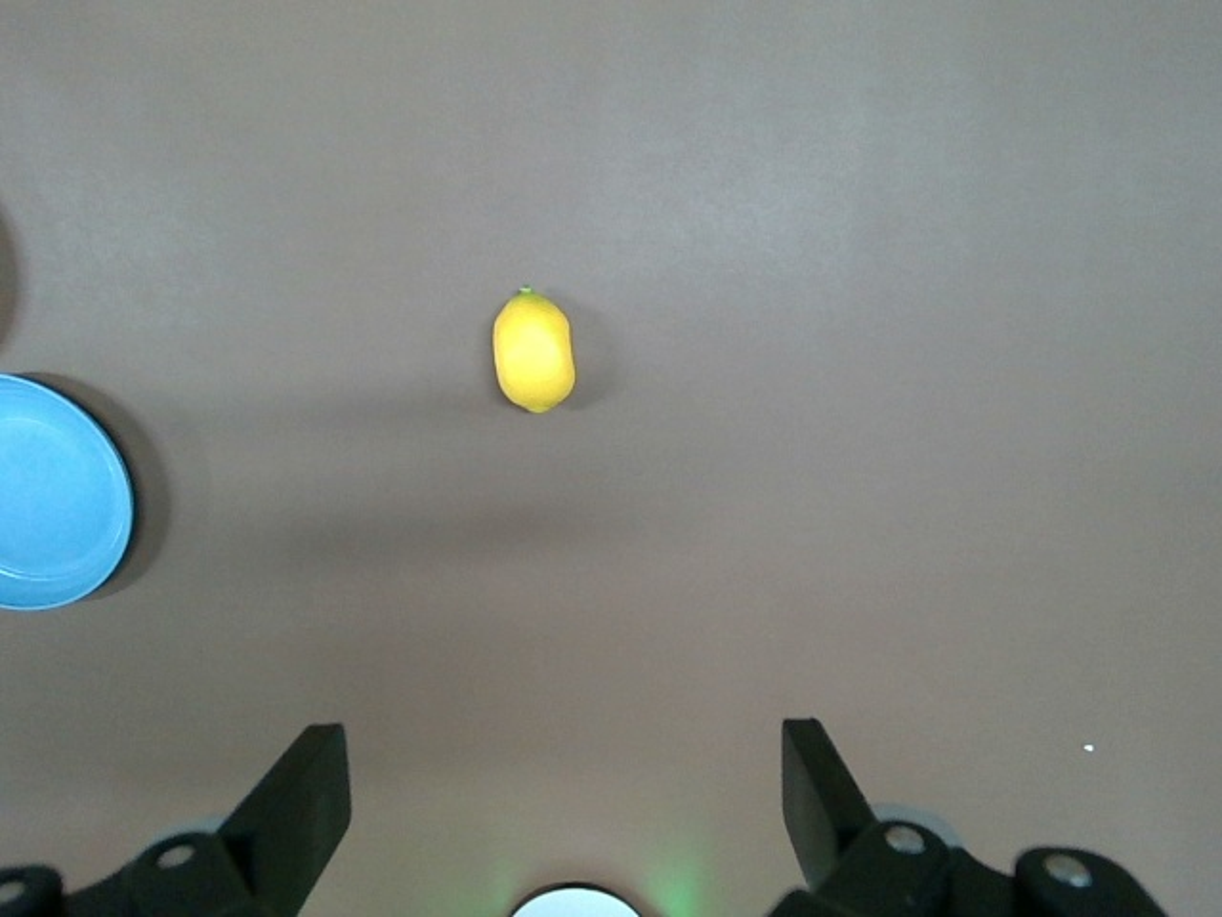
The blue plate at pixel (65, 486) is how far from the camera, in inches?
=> Approximately 23.7 in
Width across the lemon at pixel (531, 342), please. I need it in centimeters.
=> Approximately 5.4 cm
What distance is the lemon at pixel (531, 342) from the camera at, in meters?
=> Approximately 0.523 m
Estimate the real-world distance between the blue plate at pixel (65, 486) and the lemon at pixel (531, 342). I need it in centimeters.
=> Approximately 41.4 cm
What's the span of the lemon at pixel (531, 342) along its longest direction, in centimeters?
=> Approximately 9.3 cm
